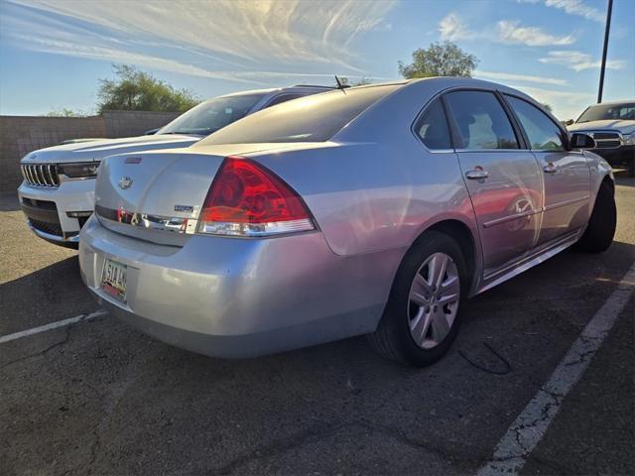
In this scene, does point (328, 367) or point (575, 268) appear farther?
point (575, 268)

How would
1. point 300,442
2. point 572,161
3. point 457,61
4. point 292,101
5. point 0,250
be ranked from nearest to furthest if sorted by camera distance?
point 300,442 < point 292,101 < point 572,161 < point 0,250 < point 457,61

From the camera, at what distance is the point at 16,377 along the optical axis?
277cm

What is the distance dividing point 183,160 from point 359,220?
0.88m

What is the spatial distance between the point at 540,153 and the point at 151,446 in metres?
3.35

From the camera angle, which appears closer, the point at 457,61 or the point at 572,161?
the point at 572,161

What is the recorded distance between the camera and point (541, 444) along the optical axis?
6.83 ft

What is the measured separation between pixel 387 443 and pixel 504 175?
1.95 metres

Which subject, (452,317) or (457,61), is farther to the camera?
(457,61)

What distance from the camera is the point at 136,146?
4.49m

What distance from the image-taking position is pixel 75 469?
2.01 metres

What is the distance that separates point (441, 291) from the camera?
2758 mm

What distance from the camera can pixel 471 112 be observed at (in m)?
3.26

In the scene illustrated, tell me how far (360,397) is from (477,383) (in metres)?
0.64

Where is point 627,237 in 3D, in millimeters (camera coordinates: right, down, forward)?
(3716, -6, 5805)

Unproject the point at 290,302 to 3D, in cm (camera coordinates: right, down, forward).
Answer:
(-12, 27, 205)

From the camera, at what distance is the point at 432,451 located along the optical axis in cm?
206

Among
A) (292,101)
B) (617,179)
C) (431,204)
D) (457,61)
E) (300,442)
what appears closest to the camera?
(300,442)

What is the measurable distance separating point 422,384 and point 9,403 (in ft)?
7.09

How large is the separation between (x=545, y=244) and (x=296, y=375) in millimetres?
2426

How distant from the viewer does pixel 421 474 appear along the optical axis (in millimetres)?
1934

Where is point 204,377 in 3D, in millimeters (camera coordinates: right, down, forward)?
(-632, 782, 2717)

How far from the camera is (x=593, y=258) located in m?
4.93
